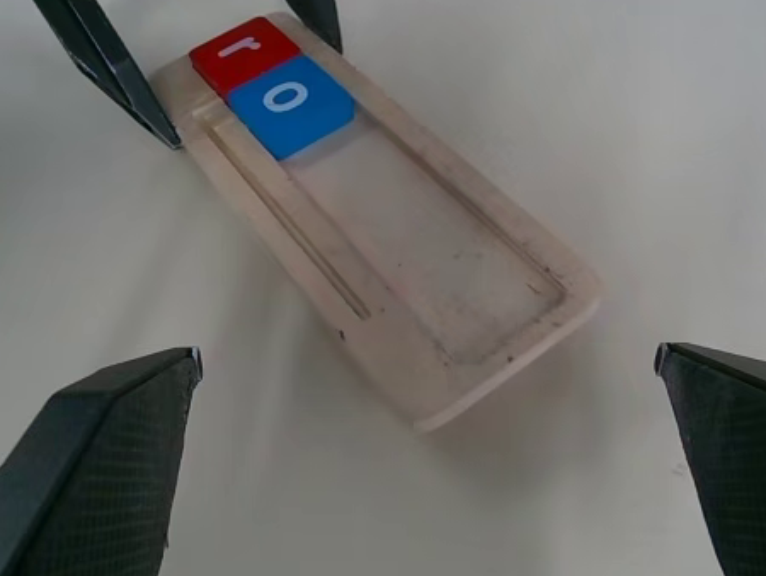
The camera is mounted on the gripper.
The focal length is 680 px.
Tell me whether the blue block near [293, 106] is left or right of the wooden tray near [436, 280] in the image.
Left.
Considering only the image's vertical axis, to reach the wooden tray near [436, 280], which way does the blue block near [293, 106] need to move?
Down.
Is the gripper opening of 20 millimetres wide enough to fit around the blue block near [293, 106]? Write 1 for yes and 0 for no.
0
